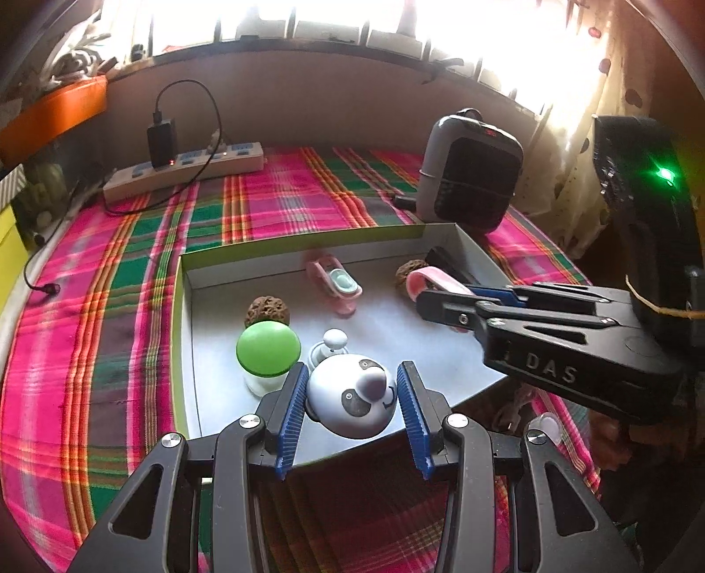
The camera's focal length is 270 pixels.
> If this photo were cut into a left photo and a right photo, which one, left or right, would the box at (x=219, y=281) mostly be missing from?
right
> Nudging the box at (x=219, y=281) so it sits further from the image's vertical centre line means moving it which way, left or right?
left
